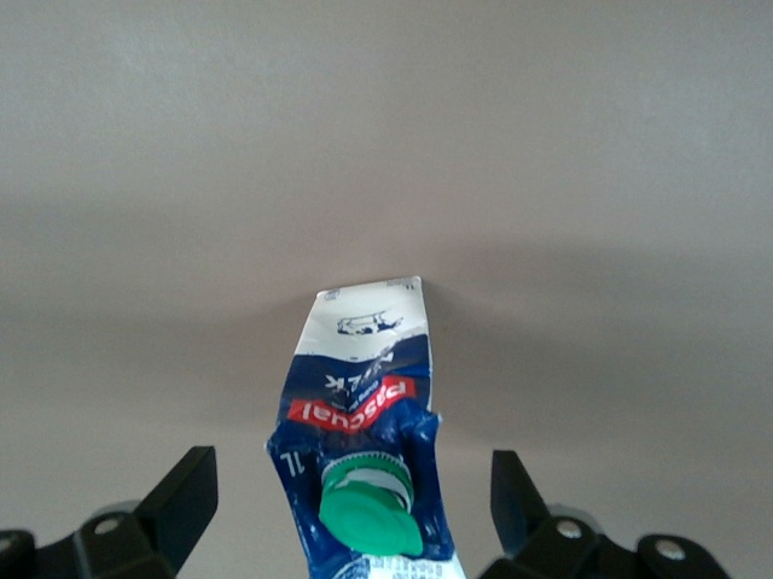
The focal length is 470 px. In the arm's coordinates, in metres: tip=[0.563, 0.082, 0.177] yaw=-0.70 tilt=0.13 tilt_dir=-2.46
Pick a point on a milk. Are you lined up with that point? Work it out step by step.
Milk: pixel (364, 375)
Where the gripper would land: (358, 461)
Error right in the picture ≈ -0.001 m
Error up in the picture ≈ 0.011 m
Picture right, in the arm's axes = (cos(yaw), sin(yaw)) = (cos(-0.70), sin(-0.70)) = (0.765, -0.644)
Picture up, in the arm's axes = (-sin(yaw), cos(yaw)) = (0.644, 0.765)
Move = error right × picture right + error up × picture up = -0.001 × (0.765, -0.644) + 0.011 × (0.644, 0.765) = (0.006, 0.009) m
New position = tip + move = (0.563, 0.082) + (0.006, 0.009) = (0.569, 0.091) m
Length of the move = √(0.006² + 0.009²) = 0.011 m
Lined up (within 0.02 m)? 0.011 < 0.02, so yes
